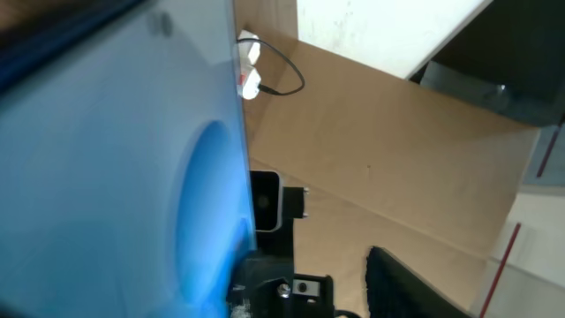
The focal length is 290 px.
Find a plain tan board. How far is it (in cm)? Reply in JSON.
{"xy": [412, 154], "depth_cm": 84.7}
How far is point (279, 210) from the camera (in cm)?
19.5
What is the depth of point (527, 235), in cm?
256.0
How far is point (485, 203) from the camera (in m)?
0.811
